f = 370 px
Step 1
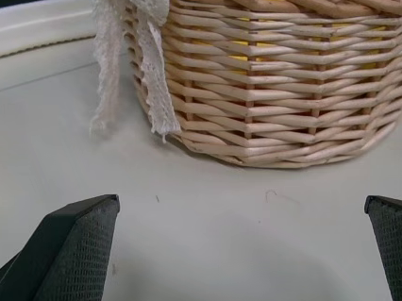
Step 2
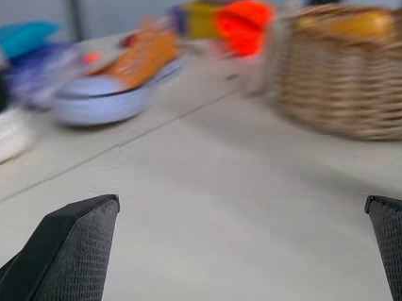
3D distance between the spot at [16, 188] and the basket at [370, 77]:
12.6 inches.
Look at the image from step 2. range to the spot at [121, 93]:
15.2 inches.
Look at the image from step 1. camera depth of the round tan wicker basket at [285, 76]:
7.0 inches.
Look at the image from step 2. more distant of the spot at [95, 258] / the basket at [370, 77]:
The basket at [370, 77].
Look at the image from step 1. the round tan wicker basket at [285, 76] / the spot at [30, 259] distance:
5.6 inches.
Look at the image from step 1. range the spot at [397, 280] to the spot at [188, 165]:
5.6 inches.
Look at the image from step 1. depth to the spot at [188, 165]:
8.5 inches.
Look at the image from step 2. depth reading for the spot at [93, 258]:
3.3 inches.
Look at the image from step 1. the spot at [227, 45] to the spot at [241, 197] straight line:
3.0 inches.
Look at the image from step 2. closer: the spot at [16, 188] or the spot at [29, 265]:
The spot at [29, 265].
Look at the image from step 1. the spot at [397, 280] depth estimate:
3.4 inches.
